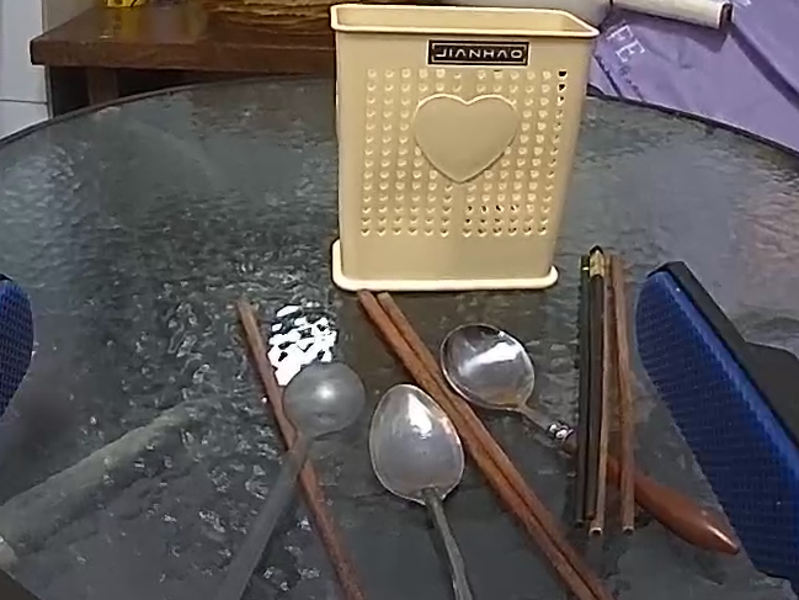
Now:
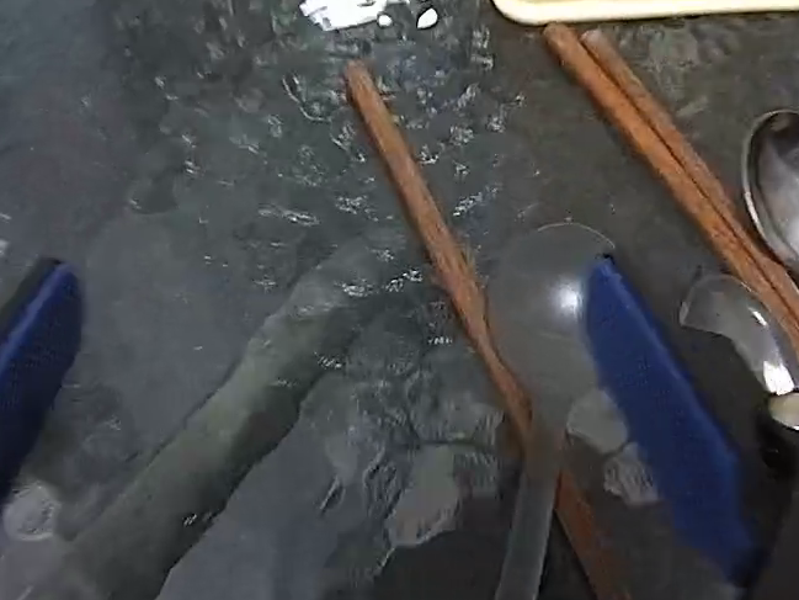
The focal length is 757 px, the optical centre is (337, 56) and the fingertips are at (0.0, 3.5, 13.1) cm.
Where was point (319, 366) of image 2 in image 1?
[180, 439]
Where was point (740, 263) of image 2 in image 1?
[437, 396]
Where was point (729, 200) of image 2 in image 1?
[439, 370]
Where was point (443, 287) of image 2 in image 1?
[266, 399]
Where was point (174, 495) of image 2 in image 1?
[63, 499]
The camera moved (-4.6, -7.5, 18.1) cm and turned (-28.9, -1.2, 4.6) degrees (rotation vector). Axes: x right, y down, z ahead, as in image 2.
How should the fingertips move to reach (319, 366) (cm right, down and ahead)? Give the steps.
Same point in image 1: (180, 439)
Lens distortion: too large to triangulate
Depth by eye ≈ 16.8 cm
Right of the camera ≈ -0.4 cm
Down from the camera ≈ 7.3 cm
Offset = (right, down, depth) - fingertips = (-0.4, 7.3, 16.8) - (0.0, 3.5, 13.1) = (-0.4, 3.8, 3.7) cm
If I closed now, would that point be between the fingertips? no
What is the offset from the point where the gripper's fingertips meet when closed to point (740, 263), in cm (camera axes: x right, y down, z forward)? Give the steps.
Same point in image 1: (437, 396)
Lens distortion: too large to triangulate
Depth by eye ≈ 17.1 cm
Right of the camera ≈ 10.5 cm
Down from the camera ≈ 5.3 cm
Offset = (right, down, depth) - fingertips = (10.5, 5.3, 17.1) - (0.0, 3.5, 13.1) = (10.5, 1.8, 4.0) cm
If I closed now, would that point be between the fingertips? no
